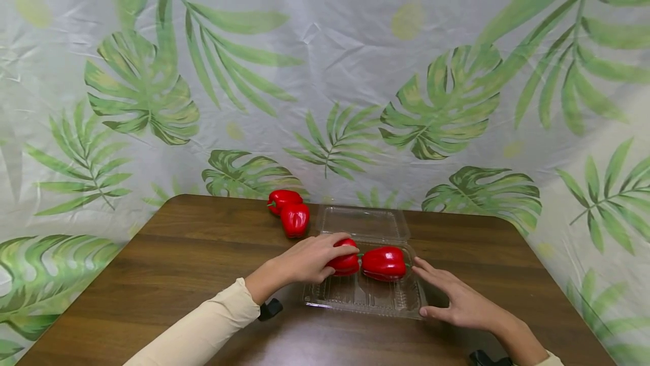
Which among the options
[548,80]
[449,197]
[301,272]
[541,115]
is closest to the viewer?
[301,272]

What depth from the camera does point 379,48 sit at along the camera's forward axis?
42.1 centimetres

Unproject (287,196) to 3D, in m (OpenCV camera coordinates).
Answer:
(-0.090, 0.035, 0.673)

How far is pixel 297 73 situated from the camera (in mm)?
467

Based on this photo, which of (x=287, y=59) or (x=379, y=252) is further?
(x=379, y=252)

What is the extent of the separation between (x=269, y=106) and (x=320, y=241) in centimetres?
32.7

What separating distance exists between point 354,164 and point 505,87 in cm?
33.6

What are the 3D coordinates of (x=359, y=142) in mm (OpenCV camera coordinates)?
(91, -106, 566)

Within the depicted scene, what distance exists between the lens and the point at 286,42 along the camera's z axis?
431 mm

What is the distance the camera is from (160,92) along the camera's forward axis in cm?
51.4

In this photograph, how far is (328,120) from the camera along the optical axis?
0.534m

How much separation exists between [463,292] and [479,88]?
1.334 feet

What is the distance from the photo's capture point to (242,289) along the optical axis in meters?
0.356

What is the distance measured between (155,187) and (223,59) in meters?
0.436

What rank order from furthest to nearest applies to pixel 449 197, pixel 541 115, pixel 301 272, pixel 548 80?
pixel 449 197 > pixel 541 115 > pixel 548 80 > pixel 301 272

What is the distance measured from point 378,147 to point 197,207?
0.536m

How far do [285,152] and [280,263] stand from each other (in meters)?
0.315

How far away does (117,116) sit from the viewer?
0.531 m

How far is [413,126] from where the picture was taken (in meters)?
0.527

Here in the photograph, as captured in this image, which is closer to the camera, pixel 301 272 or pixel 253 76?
pixel 301 272

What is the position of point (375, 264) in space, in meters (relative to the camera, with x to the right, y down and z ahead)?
(0.114, 0.185, 0.512)

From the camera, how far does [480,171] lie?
59.1 centimetres

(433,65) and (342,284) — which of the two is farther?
(342,284)
